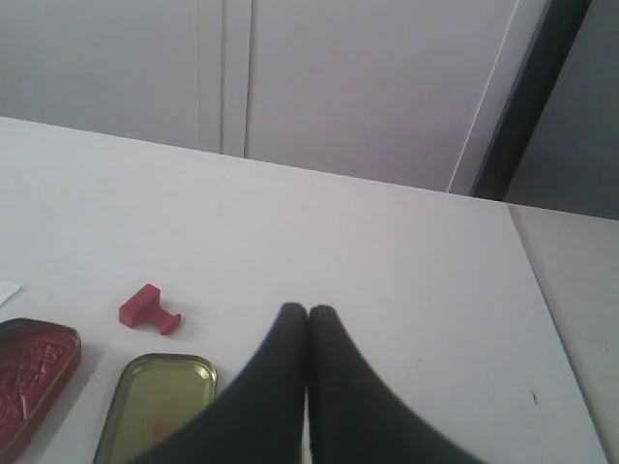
Which of these two is further from the camera: pixel [503, 138], pixel [584, 338]? Tell me briefly.
=> Pixel [503, 138], by depth.
Let me know the depth of pixel [175, 302]. Measure in mm. Tell me briefly.
=> Roughly 519 millimetres from the viewpoint.
depth of pixel [508, 440]
Measure in mm. Tell me briefly.
=> Roughly 435 millimetres.
How far off is pixel [434, 390] from whoever took this picture (mm)? Tell me briefly.
=> Looks like 468 millimetres.
Estimate the camera's range to pixel [51, 47]. Measure in mm. Tell me briefly.
=> The camera is 858 millimetres from pixel [51, 47].
